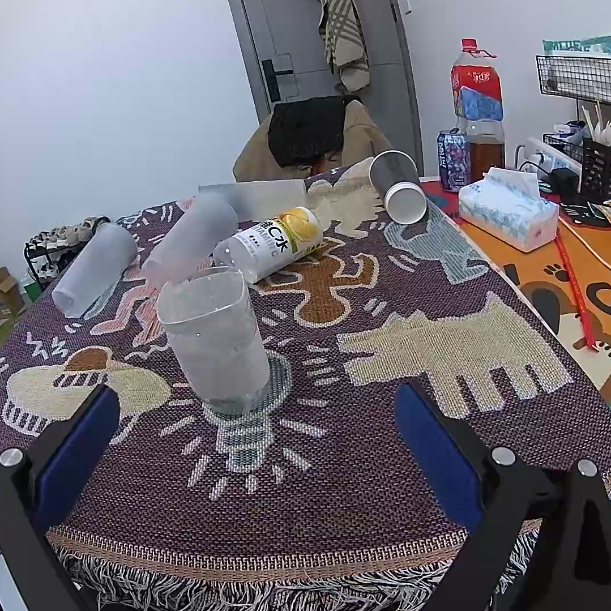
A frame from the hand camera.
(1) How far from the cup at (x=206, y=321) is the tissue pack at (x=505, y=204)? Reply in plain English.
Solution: The real-world distance between the tissue pack at (x=505, y=204) and the cup at (x=206, y=321) is approximately 16.4 inches.
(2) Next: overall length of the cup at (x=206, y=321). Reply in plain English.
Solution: The real-world length of the cup at (x=206, y=321) comes to approximately 4.5 inches.
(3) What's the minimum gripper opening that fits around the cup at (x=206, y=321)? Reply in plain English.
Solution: To fit around the cup at (x=206, y=321), the fingers should spread 2.3 inches.
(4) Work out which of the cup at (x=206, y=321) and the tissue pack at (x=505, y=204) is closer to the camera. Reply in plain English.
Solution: Of the cup at (x=206, y=321) and the tissue pack at (x=505, y=204), the one in front from the camera's view is the cup.
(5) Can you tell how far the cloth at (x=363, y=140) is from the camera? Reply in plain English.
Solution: The estimated depth of the cloth at (x=363, y=140) from the camera is 36.1 inches.
